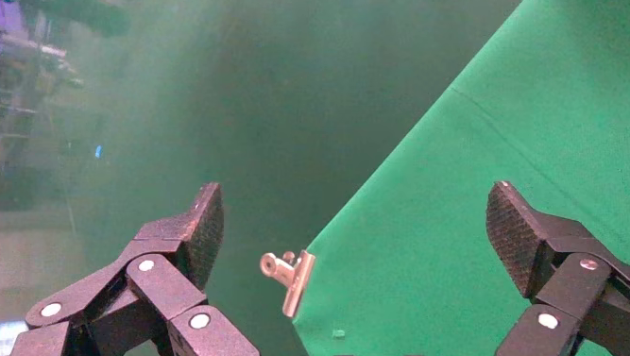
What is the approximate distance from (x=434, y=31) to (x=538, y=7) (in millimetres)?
91

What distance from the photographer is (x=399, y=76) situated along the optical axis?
395 mm

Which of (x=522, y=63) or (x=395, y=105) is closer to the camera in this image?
(x=522, y=63)

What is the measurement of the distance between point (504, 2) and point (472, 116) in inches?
3.80

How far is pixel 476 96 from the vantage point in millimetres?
336

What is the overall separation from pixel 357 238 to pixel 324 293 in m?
0.07

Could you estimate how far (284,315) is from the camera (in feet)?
1.55

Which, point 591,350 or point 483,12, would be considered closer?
point 591,350

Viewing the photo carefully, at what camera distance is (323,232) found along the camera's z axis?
1.445 feet

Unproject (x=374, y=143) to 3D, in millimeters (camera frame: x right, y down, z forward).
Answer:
(60, -35, 408)

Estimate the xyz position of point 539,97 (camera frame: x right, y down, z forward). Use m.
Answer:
(0.170, -0.061, 0.302)

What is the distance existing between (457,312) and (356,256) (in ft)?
0.36

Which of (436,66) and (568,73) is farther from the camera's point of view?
(436,66)

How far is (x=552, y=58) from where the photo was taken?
297mm

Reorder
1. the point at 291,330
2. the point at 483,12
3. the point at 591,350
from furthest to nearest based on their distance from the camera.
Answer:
the point at 291,330
the point at 483,12
the point at 591,350

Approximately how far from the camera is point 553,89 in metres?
0.30

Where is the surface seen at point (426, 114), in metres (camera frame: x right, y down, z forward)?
(0.101, -0.057, 0.367)

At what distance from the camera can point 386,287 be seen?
0.38m

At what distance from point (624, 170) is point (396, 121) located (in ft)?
0.62

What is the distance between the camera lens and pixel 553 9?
11.70 inches

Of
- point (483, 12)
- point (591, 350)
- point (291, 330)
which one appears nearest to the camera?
point (591, 350)

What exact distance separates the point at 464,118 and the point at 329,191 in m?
0.17

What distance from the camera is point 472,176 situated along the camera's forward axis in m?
0.33
